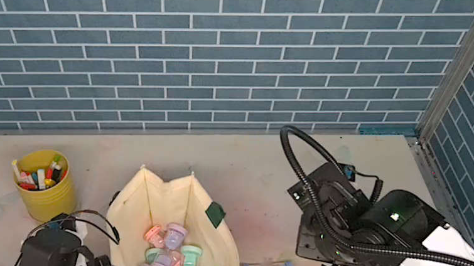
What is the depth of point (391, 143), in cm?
123.3
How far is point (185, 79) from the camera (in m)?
1.144
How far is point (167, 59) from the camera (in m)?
1.098
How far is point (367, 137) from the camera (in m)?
1.251
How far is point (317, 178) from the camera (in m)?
0.553
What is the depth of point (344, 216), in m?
0.544
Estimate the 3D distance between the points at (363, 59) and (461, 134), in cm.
30.7
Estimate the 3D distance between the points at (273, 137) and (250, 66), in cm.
21.8
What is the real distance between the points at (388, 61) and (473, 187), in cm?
35.4
